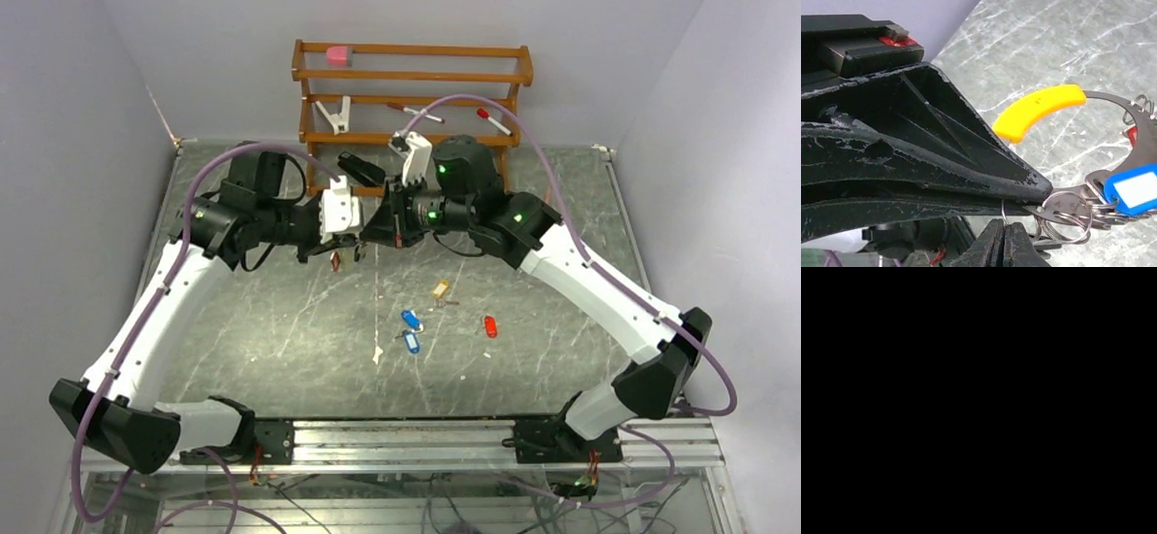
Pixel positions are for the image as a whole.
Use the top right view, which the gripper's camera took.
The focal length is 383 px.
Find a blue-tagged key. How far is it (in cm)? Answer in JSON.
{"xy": [1142, 188], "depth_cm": 18.3}
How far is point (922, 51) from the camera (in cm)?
16.6
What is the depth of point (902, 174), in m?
0.132
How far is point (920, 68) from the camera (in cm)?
16.4
